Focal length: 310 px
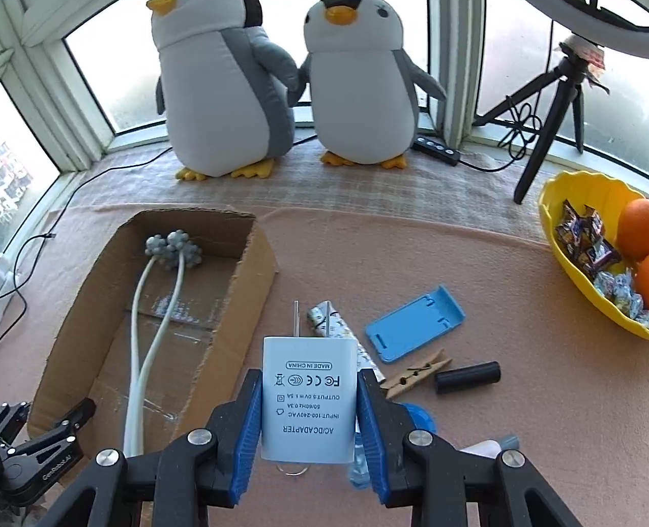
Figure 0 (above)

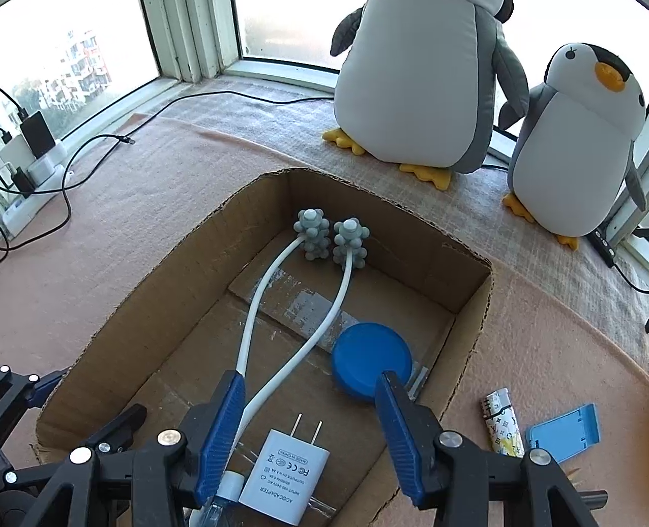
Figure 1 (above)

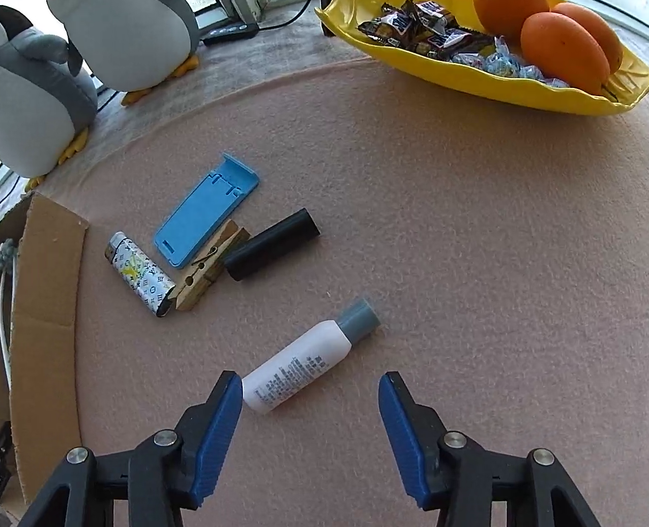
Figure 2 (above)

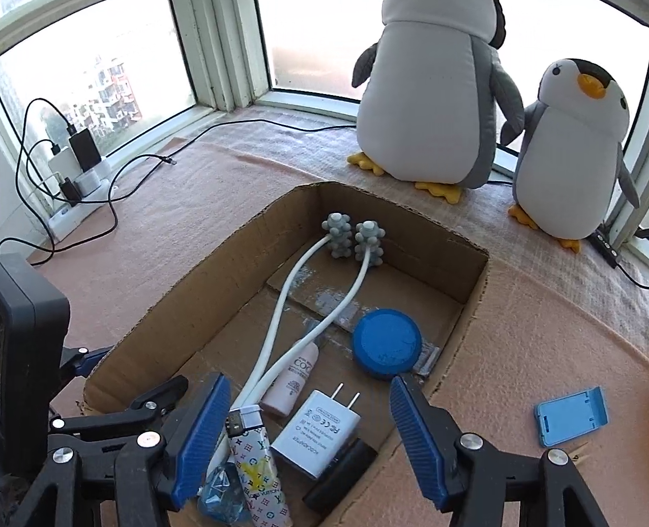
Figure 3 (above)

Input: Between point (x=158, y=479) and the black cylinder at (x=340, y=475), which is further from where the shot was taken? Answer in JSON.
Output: {"value": "black cylinder at (x=340, y=475)"}
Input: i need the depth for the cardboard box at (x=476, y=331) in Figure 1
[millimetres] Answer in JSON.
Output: {"value_mm": 145}
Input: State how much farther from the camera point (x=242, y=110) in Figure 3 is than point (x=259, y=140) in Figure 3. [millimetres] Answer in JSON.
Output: {"value_mm": 101}
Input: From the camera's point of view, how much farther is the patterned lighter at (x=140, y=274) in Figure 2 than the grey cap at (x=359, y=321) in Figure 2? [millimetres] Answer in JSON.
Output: {"value_mm": 40}
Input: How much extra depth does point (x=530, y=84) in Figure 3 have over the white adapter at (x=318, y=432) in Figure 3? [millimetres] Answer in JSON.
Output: {"value_mm": 132}
